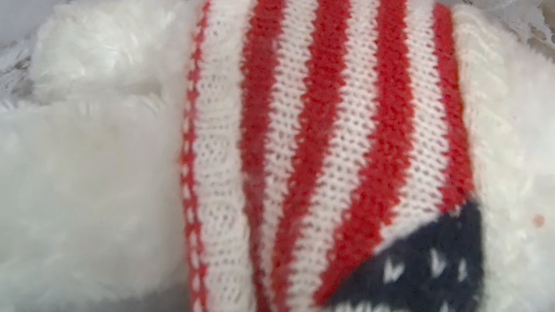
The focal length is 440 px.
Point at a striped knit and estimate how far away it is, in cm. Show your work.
Location: (333, 218)
Opposite edges: (185, 210), (480, 221)
Apparent size = sqrt((480 - 185)^2 + (221 - 210)^2) = 295 px
True size: about 6.2 cm
Distance from the camera = focal length * true size / apparent size = 440 * 6.2 / 295 = 9.2 cm
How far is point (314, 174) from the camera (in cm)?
9.0
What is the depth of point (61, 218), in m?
0.107
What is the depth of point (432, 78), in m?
0.105
